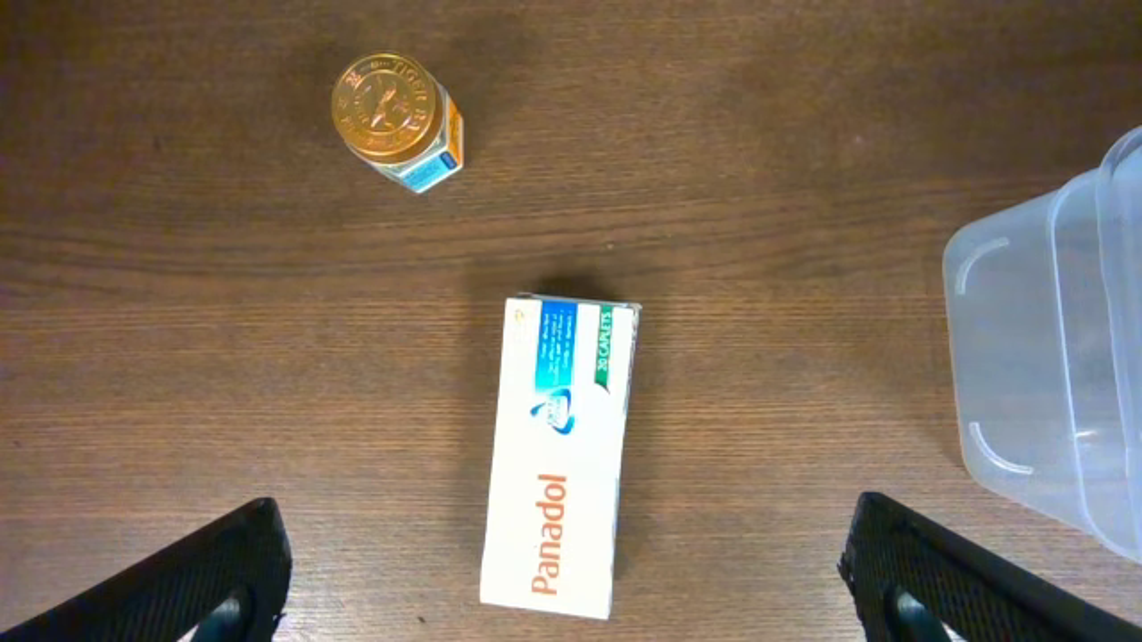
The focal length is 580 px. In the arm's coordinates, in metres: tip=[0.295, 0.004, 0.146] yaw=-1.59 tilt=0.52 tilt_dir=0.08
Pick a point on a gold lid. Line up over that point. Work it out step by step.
Gold lid: pixel (397, 116)
Going straight down, the gripper lands at: (588, 431)
Gap right in the picture ~ -0.070 m
Gap up in the picture ~ 0.115 m
Picture right, in the arm's axes = (cos(yaw), sin(yaw)) = (cos(-1.59), sin(-1.59)) = (-0.019, -1.000)
Picture up, in the arm's axes = (-sin(yaw), cos(yaw)) = (1.000, -0.019)
Move = gap right * picture right + gap up * picture up = -0.070 * (-0.019, -1.000) + 0.115 * (1.000, -0.019) = (0.116, 0.068) m
New position = tip + move = (0.295, 0.004) + (0.116, 0.068) = (0.411, 0.072) m
Length of the move = sqrt(0.116**2 + 0.068**2) = 0.134 m
Lined up to begin with (within 0.02 m)? 0.134 >= 0.02, so no
